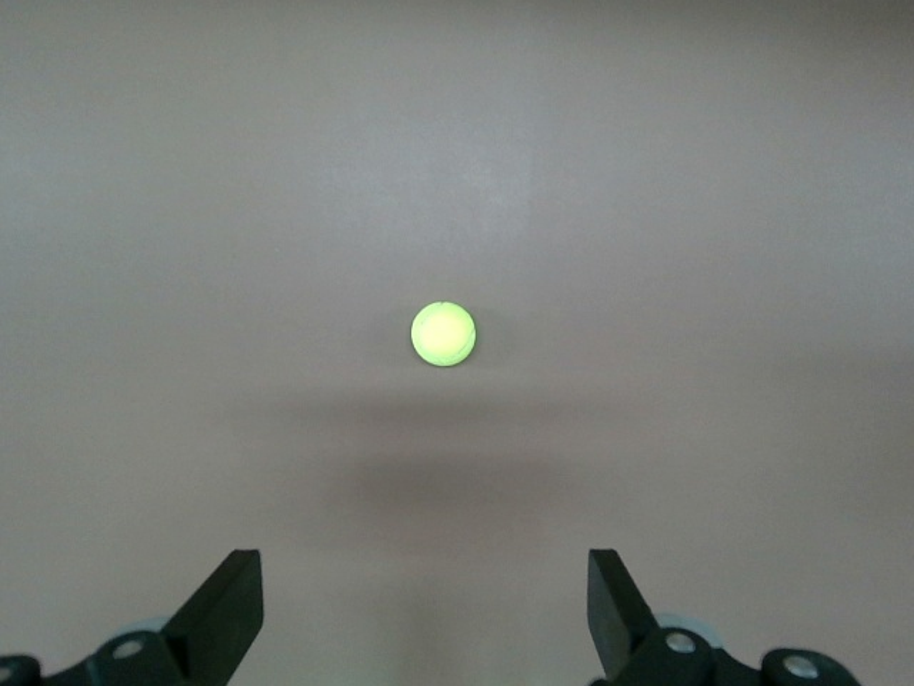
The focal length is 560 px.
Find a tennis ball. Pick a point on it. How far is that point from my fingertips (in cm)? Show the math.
Where the fingertips would meet: at (426, 558), depth ≈ 16.4 cm
Tennis ball: at (442, 333), depth ≈ 55.3 cm
Ahead = object depth - fingertip depth = 55.3 - 16.4 = 38.9 cm
Right of the fingertips ≈ -0.9 cm
Down from the fingertips ≈ -7.8 cm
Total distance = √(ahead² + right² + down²) = √(38.9² + (-0.9)² + (-7.8)²) = 39.7 cm
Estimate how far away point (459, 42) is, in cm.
55.8
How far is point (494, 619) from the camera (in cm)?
64.4
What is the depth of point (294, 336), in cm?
60.1
